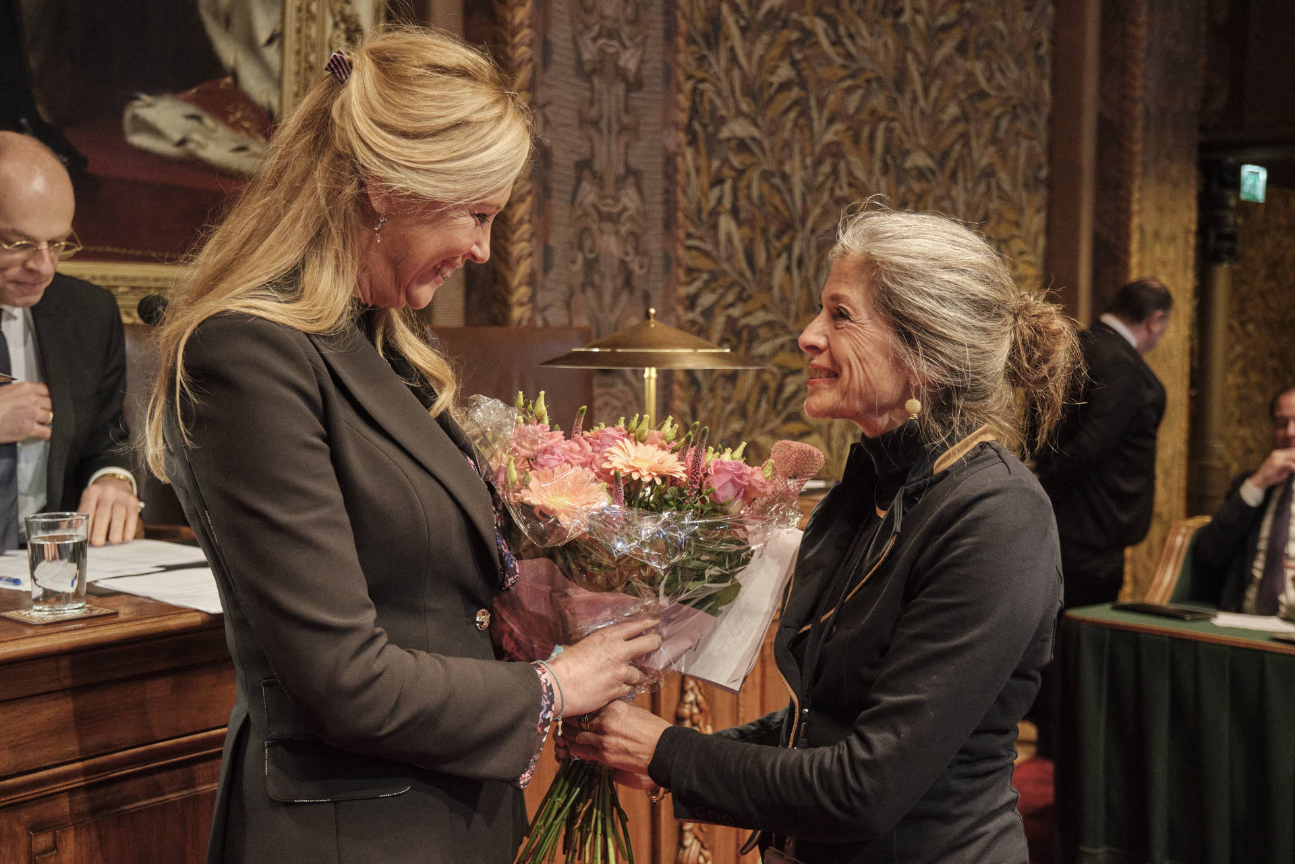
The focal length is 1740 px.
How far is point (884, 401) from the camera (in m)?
2.279
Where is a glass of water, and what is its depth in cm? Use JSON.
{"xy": [57, 561], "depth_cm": 233.9}
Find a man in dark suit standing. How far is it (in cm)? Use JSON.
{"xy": [1109, 445], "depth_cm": 454.5}
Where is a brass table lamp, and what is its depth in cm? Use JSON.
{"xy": [651, 355], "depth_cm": 328.4}
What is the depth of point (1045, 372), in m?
2.269
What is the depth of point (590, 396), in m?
4.113
